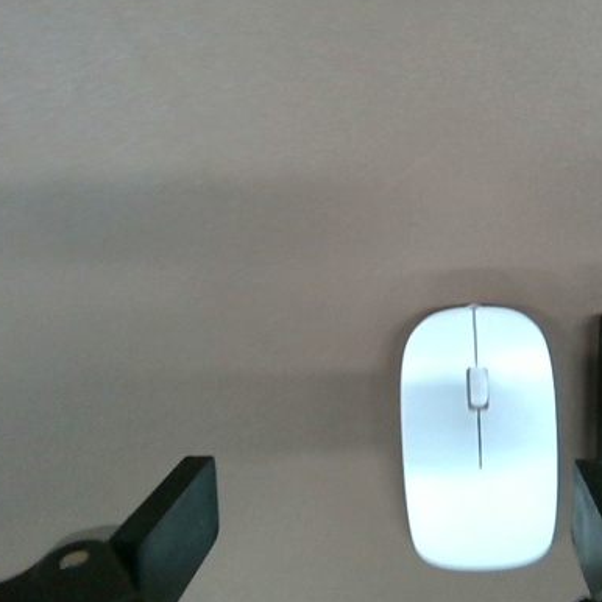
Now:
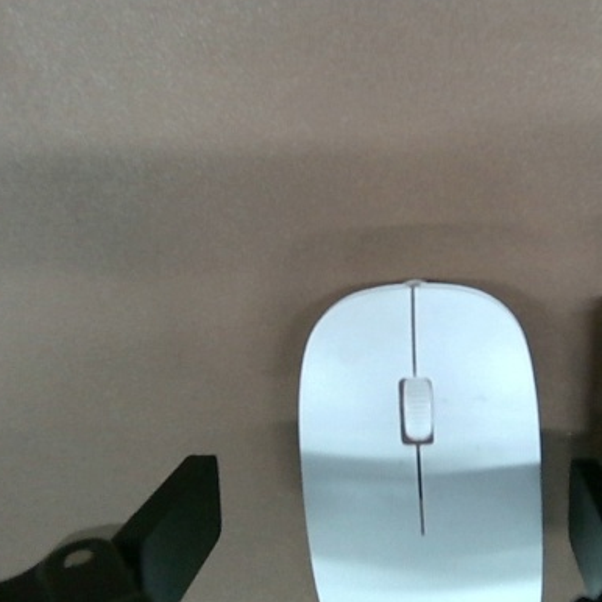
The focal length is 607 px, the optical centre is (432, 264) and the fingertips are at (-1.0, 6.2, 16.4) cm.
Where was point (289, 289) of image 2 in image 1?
[377, 307]
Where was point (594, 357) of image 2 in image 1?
[590, 357]
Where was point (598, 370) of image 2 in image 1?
[591, 373]
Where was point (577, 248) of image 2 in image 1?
[578, 284]
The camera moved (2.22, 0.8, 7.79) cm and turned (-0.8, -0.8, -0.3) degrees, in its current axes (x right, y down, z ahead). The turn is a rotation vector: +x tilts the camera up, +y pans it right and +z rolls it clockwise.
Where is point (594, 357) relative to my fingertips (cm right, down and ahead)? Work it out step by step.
Same point in image 1: (590, 357)
Lens distortion: small
With the camera's turn undone = (590, 357) rotated by (0.8, 0.8, 0.3) degrees = (598, 350)
Disparity in y = 350 - 357 = -7 px, too small to triangulate
Depth by eye: about 15.3 cm
Right of the camera = (x - centre x) * depth / focal length = (594 - 432) * 15.3 / 607 = 4.1 cm
Down from the camera = (y - centre y) * depth / focal length = (357 - 264) * 15.3 / 607 = 2.3 cm
Offset = (right, down, depth) - fingertips = (4.1, 2.3, 15.3) - (-1.0, 6.2, 16.4) = (5.1, -3.9, -1.1) cm
Between the fingers? no
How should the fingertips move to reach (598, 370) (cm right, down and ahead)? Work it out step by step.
Same point in image 1: (591, 373)
Lens distortion: small
With the camera's turn undone = (591, 373) rotated by (0.8, 0.8, 0.3) degrees = (599, 366)
Disparity in y = 366 - 370 = -4 px, too small to triangulate
Depth by eye: about 15.4 cm
Right of the camera = (x - centre x) * depth / focal length = (598 - 432) * 15.4 / 607 = 4.2 cm
Down from the camera = (y - centre y) * depth / focal length = (370 - 264) * 15.4 / 607 = 2.7 cm
Offset = (right, down, depth) - fingertips = (4.2, 2.7, 15.4) - (-1.0, 6.2, 16.4) = (5.2, -3.5, -1.0) cm
Between the fingers? no
